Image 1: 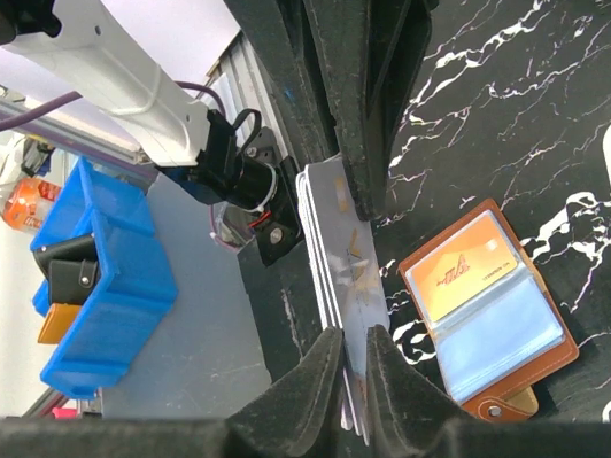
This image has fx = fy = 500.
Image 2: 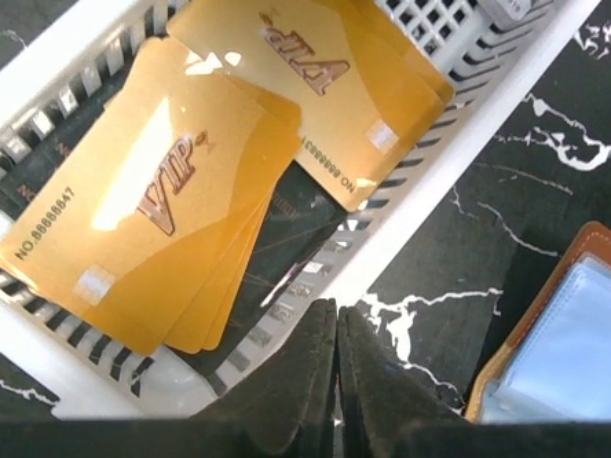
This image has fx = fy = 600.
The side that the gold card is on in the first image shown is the right.
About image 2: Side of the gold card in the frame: left.
